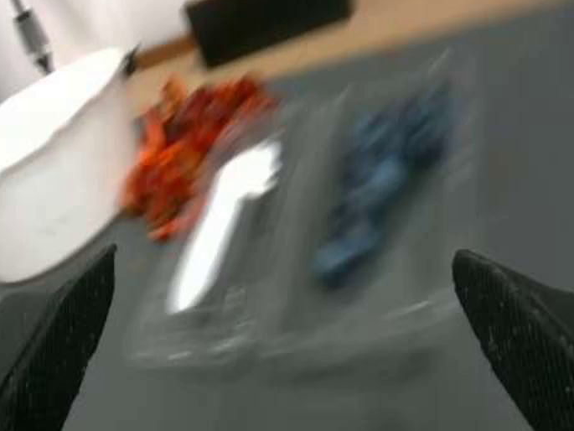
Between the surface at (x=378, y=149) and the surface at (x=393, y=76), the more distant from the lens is the surface at (x=393, y=76).
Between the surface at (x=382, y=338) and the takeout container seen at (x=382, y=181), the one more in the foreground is the surface at (x=382, y=338).
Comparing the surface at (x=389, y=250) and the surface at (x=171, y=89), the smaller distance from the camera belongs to the surface at (x=389, y=250).
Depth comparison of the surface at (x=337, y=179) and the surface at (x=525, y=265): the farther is the surface at (x=337, y=179).
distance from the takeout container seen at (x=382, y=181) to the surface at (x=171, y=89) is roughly 14.0 inches
